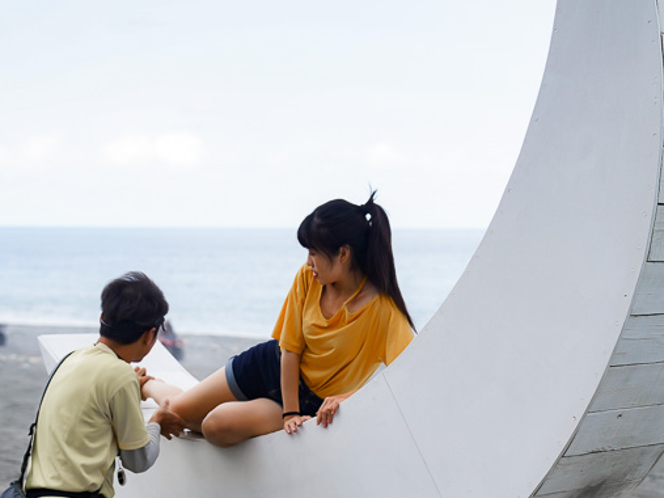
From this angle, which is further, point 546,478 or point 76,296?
point 76,296

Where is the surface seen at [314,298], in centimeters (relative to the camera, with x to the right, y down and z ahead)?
(-6, 17, 322)

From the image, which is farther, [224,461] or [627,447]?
[224,461]

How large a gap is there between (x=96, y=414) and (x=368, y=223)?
1055mm

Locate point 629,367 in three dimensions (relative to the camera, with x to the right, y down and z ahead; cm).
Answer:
(67, 27, 213)

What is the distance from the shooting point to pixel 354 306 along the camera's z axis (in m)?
3.16

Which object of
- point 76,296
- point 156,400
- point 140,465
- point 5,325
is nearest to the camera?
point 140,465

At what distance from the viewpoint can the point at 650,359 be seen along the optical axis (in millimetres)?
2156

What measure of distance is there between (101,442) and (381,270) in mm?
1032

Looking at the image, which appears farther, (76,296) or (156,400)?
(76,296)

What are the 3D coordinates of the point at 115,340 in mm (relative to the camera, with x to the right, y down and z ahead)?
(-662, 280, 2917)

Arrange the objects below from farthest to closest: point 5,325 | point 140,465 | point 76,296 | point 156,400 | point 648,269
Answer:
point 76,296 > point 5,325 > point 156,400 > point 140,465 > point 648,269

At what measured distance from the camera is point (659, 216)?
2.05 metres

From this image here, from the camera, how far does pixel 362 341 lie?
10.3 feet

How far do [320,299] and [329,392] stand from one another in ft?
1.04

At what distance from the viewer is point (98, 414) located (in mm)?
2761

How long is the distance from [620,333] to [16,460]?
7910 mm

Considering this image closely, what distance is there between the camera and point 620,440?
2257mm

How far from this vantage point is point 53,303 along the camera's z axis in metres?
41.2

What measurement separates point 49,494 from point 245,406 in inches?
29.5

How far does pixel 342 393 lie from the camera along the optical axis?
320 cm

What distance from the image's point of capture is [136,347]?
9.70 feet

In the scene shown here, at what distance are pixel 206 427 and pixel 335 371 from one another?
51cm
